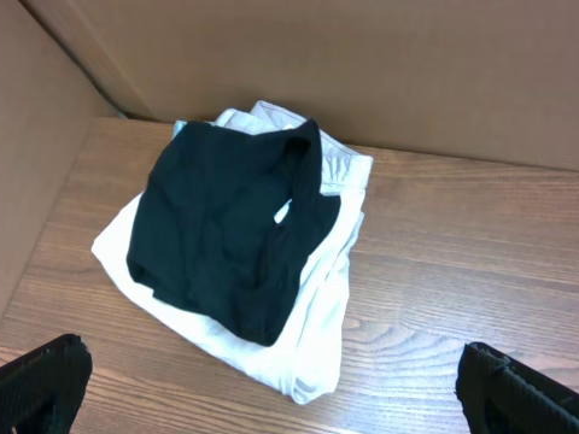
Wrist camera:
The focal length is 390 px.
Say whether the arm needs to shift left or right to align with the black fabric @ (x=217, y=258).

Left!

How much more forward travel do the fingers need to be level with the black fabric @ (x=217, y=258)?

28.1 cm.

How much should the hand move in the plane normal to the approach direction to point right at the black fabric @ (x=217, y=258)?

Left 5.9 cm / down 14.8 cm.

